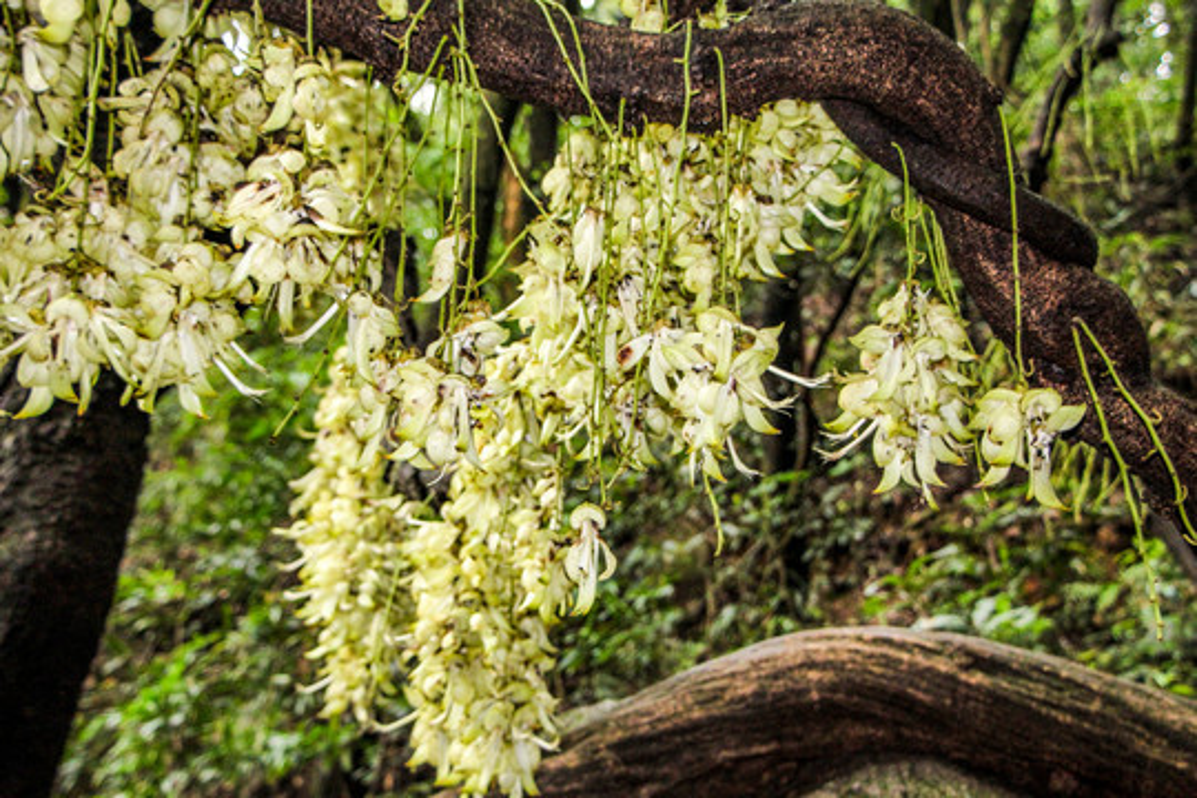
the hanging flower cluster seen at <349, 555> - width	75 mm
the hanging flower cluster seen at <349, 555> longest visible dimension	260 mm
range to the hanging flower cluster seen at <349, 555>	836 mm
